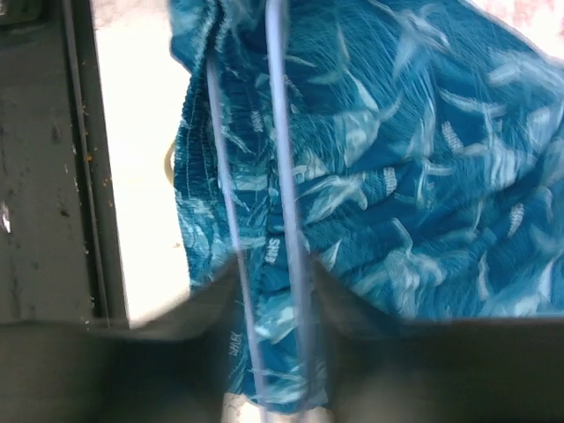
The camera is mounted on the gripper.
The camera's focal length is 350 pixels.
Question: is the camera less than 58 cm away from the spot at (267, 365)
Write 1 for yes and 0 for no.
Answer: 1

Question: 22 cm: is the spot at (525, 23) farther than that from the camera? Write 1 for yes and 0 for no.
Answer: 1

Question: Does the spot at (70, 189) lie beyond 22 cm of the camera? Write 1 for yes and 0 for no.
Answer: 1

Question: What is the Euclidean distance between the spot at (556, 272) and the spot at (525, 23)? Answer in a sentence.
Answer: The estimated distance from the spot at (525, 23) to the spot at (556, 272) is 23.3 cm.

